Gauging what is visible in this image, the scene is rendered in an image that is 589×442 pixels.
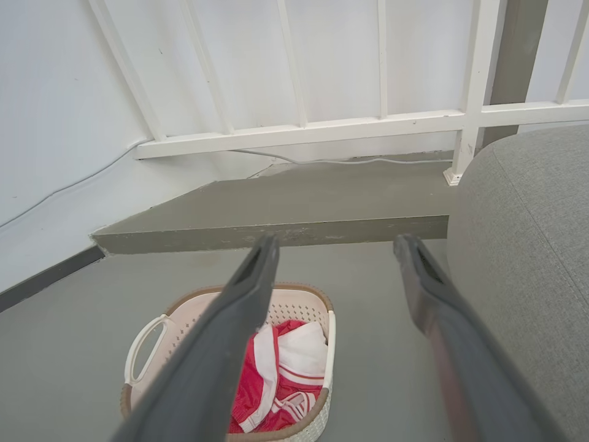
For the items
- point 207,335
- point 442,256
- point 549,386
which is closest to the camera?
point 207,335

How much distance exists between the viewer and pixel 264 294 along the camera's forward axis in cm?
9.2

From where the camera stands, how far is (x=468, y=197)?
0.414m

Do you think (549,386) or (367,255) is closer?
(549,386)

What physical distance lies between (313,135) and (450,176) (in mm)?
379

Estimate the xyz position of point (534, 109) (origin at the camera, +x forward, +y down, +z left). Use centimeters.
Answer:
(61.7, -25.3, -54.3)

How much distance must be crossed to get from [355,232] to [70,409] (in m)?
0.666

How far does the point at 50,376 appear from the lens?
0.645 meters

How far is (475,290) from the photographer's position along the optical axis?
360 mm

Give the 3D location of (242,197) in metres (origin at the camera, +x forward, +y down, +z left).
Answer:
(0.906, -0.068, 0.150)

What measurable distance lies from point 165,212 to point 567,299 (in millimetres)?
920

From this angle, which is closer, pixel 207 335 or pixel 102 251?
pixel 207 335

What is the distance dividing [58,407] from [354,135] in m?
0.819

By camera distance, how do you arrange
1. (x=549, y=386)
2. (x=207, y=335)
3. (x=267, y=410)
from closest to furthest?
1. (x=207, y=335)
2. (x=549, y=386)
3. (x=267, y=410)

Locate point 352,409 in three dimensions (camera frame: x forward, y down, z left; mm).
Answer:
(464, 295, -91)

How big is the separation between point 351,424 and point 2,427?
644 millimetres

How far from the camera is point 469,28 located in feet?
2.444

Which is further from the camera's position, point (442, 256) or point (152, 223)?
point (152, 223)

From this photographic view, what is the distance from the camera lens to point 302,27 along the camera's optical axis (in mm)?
826

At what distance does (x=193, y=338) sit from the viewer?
7.1cm

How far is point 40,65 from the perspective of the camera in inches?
26.79

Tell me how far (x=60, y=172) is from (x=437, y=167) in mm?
990

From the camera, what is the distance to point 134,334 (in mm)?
683
